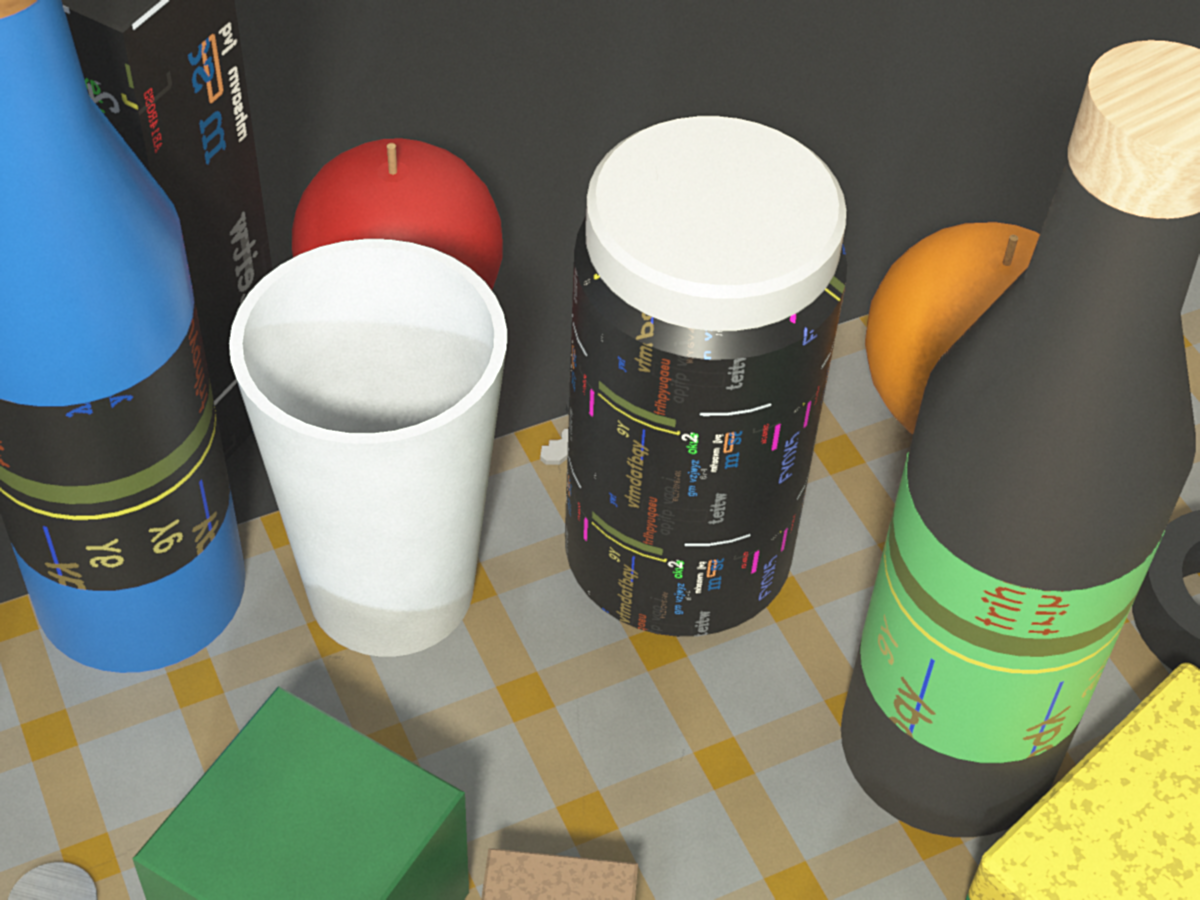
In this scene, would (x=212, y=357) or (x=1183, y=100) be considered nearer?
(x=1183, y=100)

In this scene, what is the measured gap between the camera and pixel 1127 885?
47.3 cm

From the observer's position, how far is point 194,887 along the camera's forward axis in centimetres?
43.5

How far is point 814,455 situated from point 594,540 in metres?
0.098

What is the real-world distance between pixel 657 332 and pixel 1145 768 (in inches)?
6.81

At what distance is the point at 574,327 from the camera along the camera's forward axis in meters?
0.481

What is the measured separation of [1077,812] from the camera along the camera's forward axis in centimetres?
48.5

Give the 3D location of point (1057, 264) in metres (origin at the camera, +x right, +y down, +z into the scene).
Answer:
(0.089, -0.036, 0.375)

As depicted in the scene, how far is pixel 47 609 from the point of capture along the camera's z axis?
1.710 ft

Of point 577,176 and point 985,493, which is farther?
point 577,176

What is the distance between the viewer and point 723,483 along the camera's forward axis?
487 millimetres

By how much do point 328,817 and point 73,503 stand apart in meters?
0.102

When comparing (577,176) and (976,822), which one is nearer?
(976,822)

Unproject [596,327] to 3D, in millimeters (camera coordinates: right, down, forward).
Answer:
(-1, -30, 463)

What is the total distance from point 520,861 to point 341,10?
1.223 ft

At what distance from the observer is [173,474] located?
0.481 m

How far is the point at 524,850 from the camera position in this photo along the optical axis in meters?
0.504
